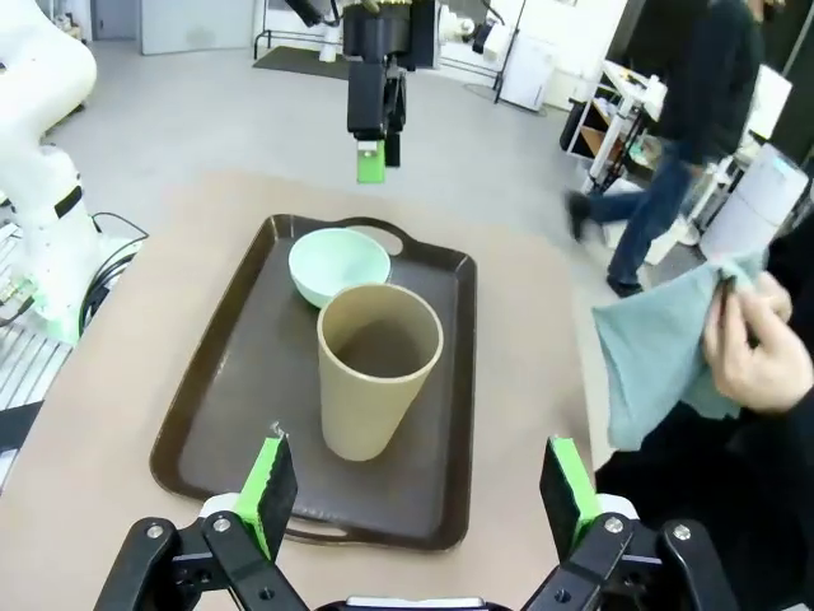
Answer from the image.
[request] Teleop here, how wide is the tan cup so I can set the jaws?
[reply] About 0.078 m across.
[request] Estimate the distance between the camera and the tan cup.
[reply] Roughly 0.372 m from the viewpoint.
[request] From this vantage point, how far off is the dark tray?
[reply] About 0.447 m.
